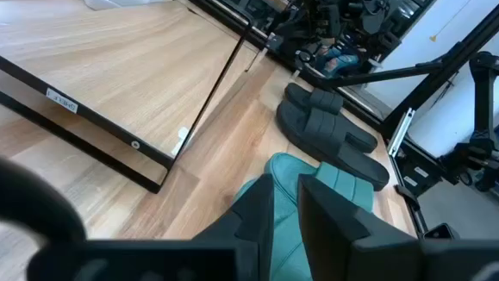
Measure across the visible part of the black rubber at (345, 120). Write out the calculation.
Actual span ≈ 23.7 cm
Edges: (292, 83), (377, 142)
Apparent span = √((377 − 292)² + (142 − 83)²) = 103 px
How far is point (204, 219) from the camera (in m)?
0.275
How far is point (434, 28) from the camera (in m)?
3.987
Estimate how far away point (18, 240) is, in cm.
18.1
